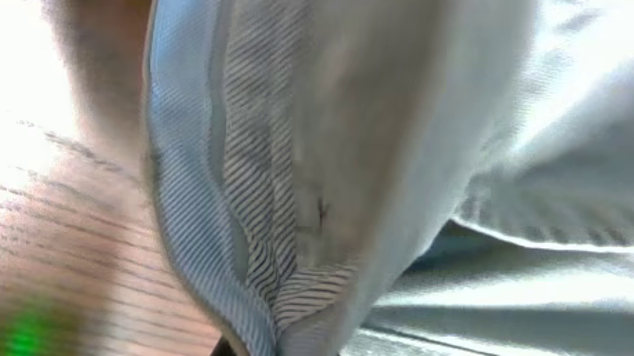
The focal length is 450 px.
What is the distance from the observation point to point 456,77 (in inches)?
6.09

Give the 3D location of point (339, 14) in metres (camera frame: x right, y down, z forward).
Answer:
(0.007, -0.049, 0.134)

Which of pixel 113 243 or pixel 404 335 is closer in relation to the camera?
pixel 113 243

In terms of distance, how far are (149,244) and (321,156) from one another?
0.224 ft

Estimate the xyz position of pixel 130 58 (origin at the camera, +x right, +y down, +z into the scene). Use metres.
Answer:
(-0.052, -0.033, 0.119)

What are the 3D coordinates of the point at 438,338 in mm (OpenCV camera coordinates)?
(53, 71, 206)

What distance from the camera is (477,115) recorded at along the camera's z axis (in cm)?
16.5

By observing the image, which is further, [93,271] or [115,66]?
[93,271]

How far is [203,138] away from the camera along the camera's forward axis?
12.2cm

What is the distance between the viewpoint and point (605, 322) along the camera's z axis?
230 mm

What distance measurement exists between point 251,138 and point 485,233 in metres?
0.112

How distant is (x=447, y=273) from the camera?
7.61 inches

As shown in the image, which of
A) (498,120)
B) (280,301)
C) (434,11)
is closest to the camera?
(280,301)

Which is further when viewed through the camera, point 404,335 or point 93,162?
point 404,335

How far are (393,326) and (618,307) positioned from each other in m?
0.117

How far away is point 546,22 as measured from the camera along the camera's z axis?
163 millimetres

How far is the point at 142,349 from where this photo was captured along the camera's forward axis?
176 millimetres

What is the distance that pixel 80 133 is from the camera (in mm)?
124

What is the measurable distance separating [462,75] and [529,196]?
67 millimetres

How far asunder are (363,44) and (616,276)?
0.562 feet

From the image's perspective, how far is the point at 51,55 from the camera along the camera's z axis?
0.111 m

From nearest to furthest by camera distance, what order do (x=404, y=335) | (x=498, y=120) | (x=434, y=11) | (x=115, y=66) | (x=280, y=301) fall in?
(x=280, y=301) → (x=115, y=66) → (x=434, y=11) → (x=498, y=120) → (x=404, y=335)

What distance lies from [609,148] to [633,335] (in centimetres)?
10.5
